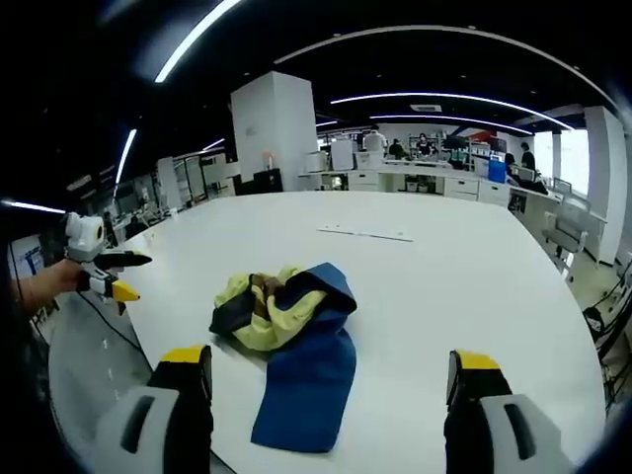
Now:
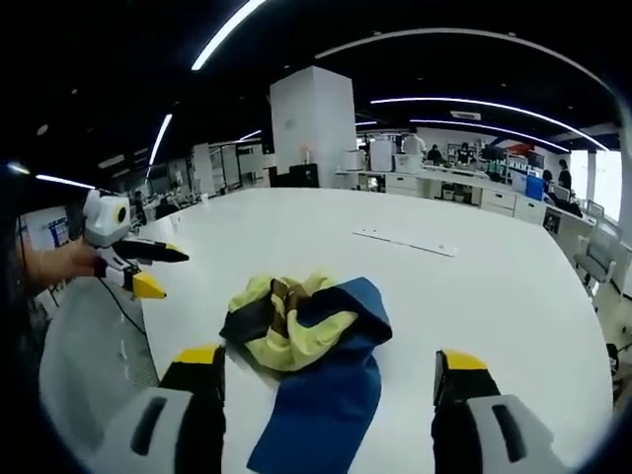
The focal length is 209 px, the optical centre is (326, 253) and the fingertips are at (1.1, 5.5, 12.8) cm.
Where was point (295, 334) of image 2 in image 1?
[275, 315]
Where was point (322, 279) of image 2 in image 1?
[292, 270]
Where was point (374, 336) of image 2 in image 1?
[342, 308]
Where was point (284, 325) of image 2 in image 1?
[265, 309]
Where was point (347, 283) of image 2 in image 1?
[314, 267]
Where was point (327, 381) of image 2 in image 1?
[307, 351]
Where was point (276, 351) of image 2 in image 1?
[261, 332]
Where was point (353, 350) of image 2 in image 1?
[325, 321]
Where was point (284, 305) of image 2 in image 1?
[263, 293]
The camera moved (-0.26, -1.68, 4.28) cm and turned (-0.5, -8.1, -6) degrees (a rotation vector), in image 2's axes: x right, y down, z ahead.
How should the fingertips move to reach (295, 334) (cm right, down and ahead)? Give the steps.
Same point in image 1: (275, 315)
Lens distortion: too large to triangulate
Depth by eye ~ 19.8 cm
Right of the camera ~ -3.1 cm
Down from the camera ~ 8.2 cm
From the fingertips = (right, down, depth) - fingertips = (-3.1, 8.2, 19.8) - (1.1, 5.5, 12.8) = (-4.2, 2.7, 7.0) cm
Would the fingertips close on that exact spot? no
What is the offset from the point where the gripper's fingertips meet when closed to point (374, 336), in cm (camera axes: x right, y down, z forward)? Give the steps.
Same point in image 1: (342, 308)
Lens distortion: too large to triangulate
Depth by eye ~ 20.0 cm
Right of the camera ~ 5.0 cm
Down from the camera ~ 8.6 cm
From the fingertips = (right, down, depth) - fingertips = (5.0, 8.6, 20.0) - (1.1, 5.5, 12.8) = (3.9, 3.1, 7.2) cm
Would the fingertips close on that exact spot? no
